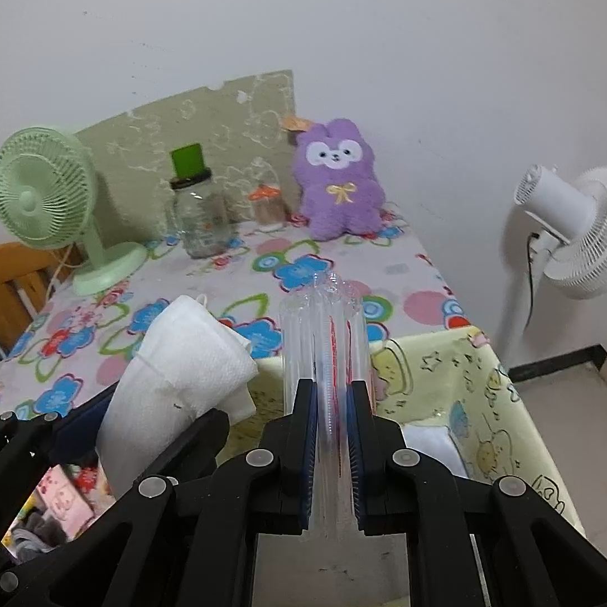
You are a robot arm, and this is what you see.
(1) To spot the green fan @ (61, 215) near the beginning of an edge-to-edge sweep of the photo, should the sweep begin at the right or left edge?
Solution: Left.
(2) If this photo were rotated a quarter turn counterclockwise, would the purple plush end up above or below the white fan @ (594, 220)?
Solution: Below.
(3) To slide the green fan @ (61, 215) toward the centre of the photo, which side of it should you push on, right or left?
Solution: Left.
(4) Would a robot that believes the purple plush is further right than the white fan @ (594, 220) in this view be mistaken?
Solution: Yes.
